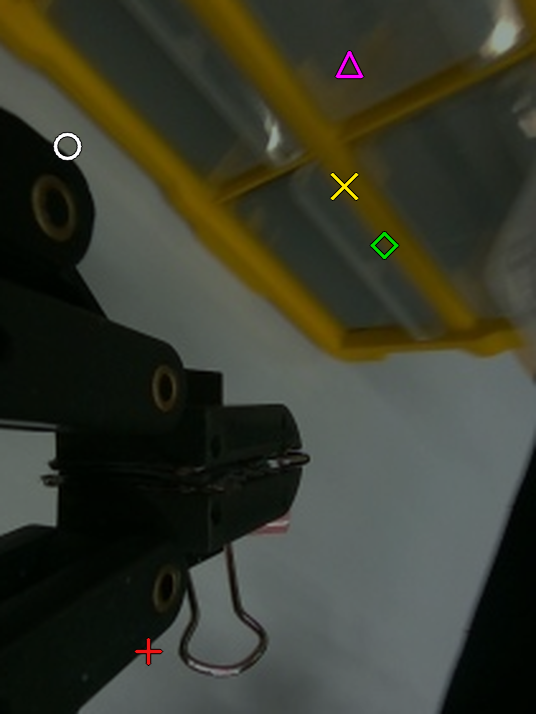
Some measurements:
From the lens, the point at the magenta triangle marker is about 20 cm away.
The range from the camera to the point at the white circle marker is 29 cm.
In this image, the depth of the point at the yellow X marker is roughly 25 cm.
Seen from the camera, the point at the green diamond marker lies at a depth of 26 cm.
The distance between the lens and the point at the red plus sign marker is 30 cm.
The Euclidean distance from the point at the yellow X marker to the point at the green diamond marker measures 4 cm.
